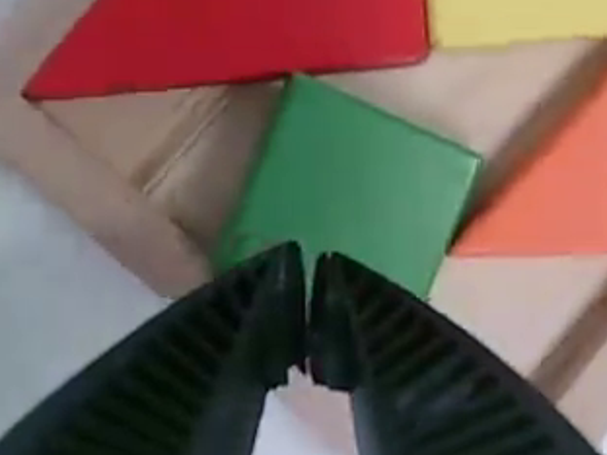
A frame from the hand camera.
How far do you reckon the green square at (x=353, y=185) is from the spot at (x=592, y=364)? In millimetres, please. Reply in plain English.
The segment joining the green square at (x=353, y=185) and the spot at (x=592, y=364) has a length of 51 mm.
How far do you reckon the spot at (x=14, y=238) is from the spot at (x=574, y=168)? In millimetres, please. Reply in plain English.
The segment joining the spot at (x=14, y=238) and the spot at (x=574, y=168) has a length of 99 mm.
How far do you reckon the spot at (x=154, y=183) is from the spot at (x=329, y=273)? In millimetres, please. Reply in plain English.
The segment joining the spot at (x=154, y=183) and the spot at (x=329, y=273) has a length of 48 mm.
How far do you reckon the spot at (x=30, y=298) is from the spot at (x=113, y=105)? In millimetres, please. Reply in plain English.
The segment joining the spot at (x=30, y=298) and the spot at (x=113, y=105) has a length of 37 mm.
